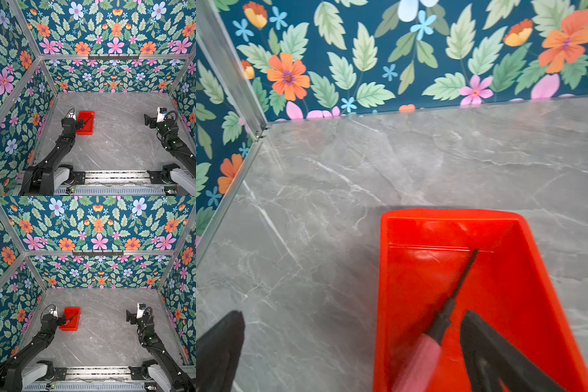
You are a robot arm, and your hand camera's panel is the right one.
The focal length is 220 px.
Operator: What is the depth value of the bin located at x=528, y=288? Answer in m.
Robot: approximately 0.202m
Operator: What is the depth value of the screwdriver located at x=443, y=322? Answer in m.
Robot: approximately 0.204m
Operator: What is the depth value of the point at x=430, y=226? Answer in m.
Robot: approximately 0.231m
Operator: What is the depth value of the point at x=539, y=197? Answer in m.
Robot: approximately 0.317m
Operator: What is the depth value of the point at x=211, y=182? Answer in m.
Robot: approximately 0.355m
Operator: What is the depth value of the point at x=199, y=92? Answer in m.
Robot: approximately 0.332m
